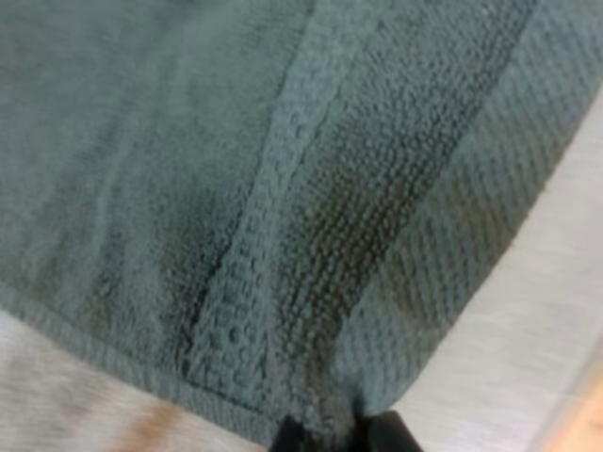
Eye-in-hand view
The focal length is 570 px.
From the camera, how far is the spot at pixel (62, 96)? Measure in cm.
16.5 centimeters
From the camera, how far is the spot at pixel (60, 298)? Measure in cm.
16.1 centimeters
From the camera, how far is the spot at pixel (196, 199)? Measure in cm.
15.8 centimeters
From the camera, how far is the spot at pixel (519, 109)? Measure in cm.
14.2 centimeters
